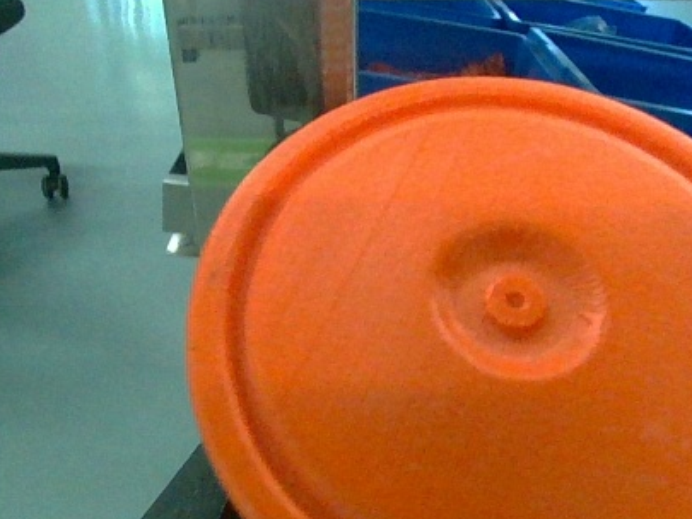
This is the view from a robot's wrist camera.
how far is it the surface at (x=287, y=157) to the orange lid at (x=521, y=367)
A. 27.8 cm
B. 6.1 cm
C. 2.9 cm
D. 13.0 cm
C

How far does the surface at (x=199, y=507) lie from the point of view of this shot?
A. 3.9 cm
B. 7.1 cm
C. 12.7 cm
D. 2.2 cm
B

Estimate the distance from the camera to the surface at (x=199, y=482).
A. 13.0 cm
B. 7.4 cm
C. 23.0 cm
D. 40.7 cm
B

So how far away from us is the orange lid at (x=521, y=367) in this picture?
A. 13.4 cm
B. 6.2 cm
B

How much distance separates the camera from the surface at (x=463, y=157)?
A. 6.1 cm
B. 3.4 cm
A

how about the surface at (x=287, y=157), is it farther than 10 cm from the camera
A. No
B. Yes
A

